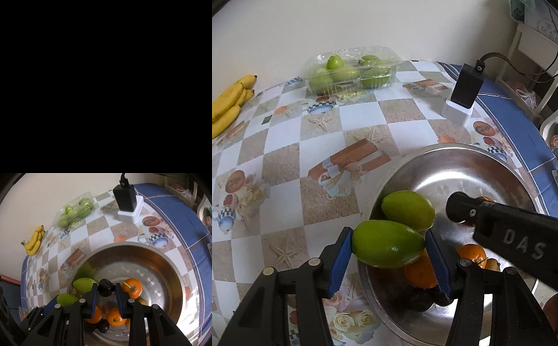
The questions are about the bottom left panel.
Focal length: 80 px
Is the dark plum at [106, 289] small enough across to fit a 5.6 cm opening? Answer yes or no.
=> yes
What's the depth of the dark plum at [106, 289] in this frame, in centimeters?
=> 11.7
